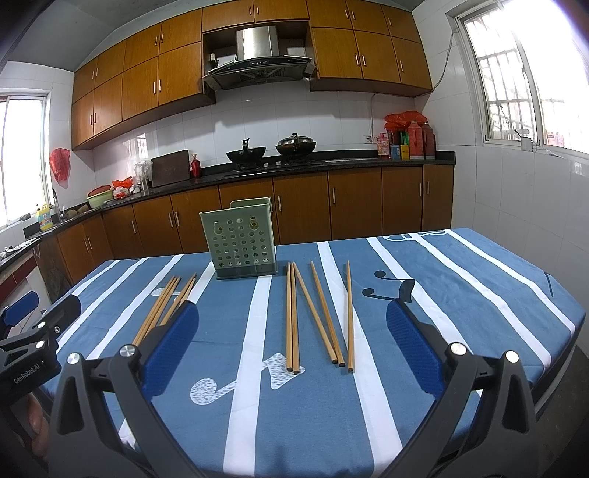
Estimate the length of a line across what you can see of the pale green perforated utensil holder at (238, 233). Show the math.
Physical size ≈ 12.8 cm
Edges: (206, 242), (272, 235)
Size in the image = √((272 - 206)² + (242 - 235)²) = 66 px
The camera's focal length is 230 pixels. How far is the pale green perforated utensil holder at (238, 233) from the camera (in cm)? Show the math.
Distance from the camera = focal length × physical size / size in the image = 230 × 12.8 / 66 = 44.6 cm
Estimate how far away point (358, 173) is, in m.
1.50
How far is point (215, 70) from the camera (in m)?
1.27
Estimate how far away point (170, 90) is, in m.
1.32
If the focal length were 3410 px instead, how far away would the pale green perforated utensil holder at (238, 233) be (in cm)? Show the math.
Distance from the camera = focal length × physical size / size in the image = 3410 × 12.8 / 66 = 661.3 cm
